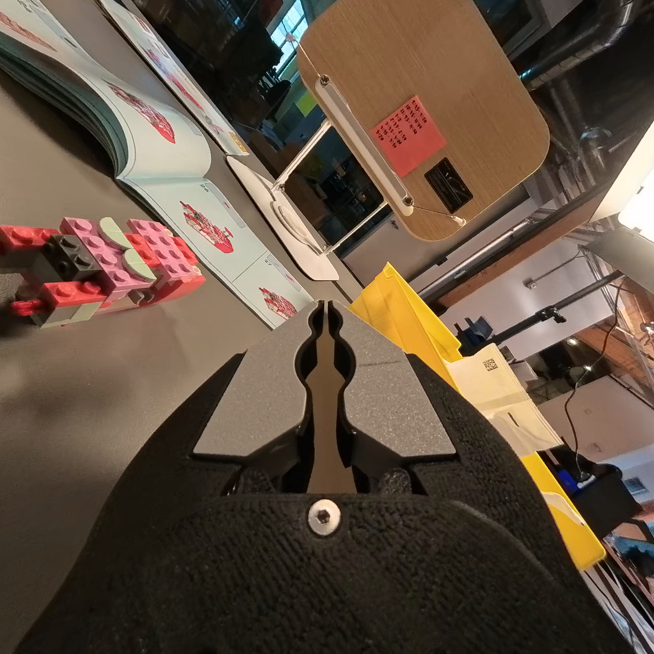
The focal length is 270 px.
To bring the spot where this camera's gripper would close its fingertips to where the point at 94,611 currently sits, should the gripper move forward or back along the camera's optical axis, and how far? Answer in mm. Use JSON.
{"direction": "back", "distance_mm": 113}

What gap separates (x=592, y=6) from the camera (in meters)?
1.932

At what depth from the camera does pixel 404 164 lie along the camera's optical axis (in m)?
0.392

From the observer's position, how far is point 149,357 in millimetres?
137

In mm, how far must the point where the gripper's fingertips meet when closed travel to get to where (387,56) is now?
424

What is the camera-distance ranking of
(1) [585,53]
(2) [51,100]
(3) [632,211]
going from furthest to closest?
(1) [585,53] → (3) [632,211] → (2) [51,100]

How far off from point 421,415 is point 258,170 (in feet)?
1.817

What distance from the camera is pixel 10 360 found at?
0.316ft

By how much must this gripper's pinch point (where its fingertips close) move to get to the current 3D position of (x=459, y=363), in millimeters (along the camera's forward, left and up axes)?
(158, -150, -55)

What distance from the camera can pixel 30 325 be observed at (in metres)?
0.106

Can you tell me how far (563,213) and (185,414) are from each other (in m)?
3.311

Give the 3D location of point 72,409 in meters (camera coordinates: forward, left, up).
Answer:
(0.102, 0.095, -0.031)

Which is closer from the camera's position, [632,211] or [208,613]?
[208,613]

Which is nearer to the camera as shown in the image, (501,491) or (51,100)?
(501,491)

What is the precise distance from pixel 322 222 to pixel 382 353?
13.609 ft

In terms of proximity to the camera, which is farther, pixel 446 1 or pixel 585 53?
pixel 585 53

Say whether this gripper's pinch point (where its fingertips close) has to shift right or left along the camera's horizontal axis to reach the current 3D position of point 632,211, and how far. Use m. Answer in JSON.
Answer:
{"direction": "right", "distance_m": 0.659}

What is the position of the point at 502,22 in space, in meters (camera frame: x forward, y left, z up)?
(2.767, -1.767, 3.069)

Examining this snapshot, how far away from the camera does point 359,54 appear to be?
1.217ft

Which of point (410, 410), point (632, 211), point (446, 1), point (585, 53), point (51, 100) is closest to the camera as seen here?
point (410, 410)

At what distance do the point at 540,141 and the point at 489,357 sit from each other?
336mm

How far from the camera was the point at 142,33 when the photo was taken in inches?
15.87

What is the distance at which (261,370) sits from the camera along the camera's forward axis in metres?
0.090

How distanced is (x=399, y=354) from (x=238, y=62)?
4.398 metres

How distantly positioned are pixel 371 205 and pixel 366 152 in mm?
4015

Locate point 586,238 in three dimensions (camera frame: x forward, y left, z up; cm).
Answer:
(313.9, -297.1, 100.7)

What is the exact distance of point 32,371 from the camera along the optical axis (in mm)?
99
